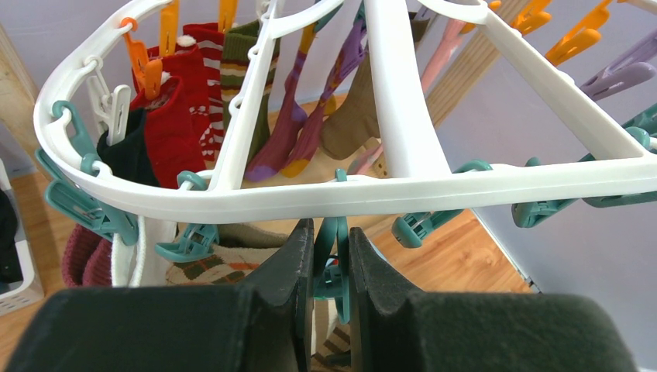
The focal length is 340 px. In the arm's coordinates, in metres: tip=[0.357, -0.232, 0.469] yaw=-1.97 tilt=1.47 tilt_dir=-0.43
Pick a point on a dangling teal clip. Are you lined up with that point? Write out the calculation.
Dangling teal clip: at (335, 268)
Going straight down, the gripper lands at: (332, 230)
Offset right in the picture ≈ 0.001 m
Offset up in the picture ≈ -0.019 m
Picture right, in the arm's axes = (cos(yaw), sin(yaw)) = (cos(-1.97), sin(-1.97)) = (-0.389, -0.921)
Picture up, in the arm's axes = (-sin(yaw), cos(yaw)) = (0.921, -0.389)
Move = offset right · picture right + offset up · picture up = 0.001 · (-0.389, -0.921) + (-0.019) · (0.921, -0.389) = (-0.018, 0.006) m
Target = tip + move = (0.357, -0.232) + (-0.018, 0.006) = (0.339, -0.226) m
Distance to move = √((-0.018)² + 0.006²) = 0.019 m
Lined up (within 0.02 m)? 0.019 < 0.02, so yes
